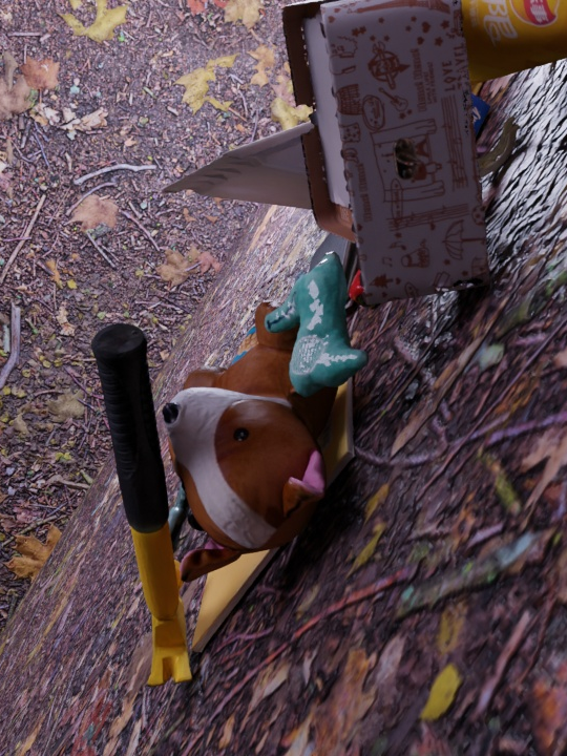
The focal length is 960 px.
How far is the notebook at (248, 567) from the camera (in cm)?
73.5
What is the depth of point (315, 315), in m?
0.579
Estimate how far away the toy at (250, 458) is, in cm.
63.8
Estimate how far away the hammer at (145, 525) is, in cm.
64.2
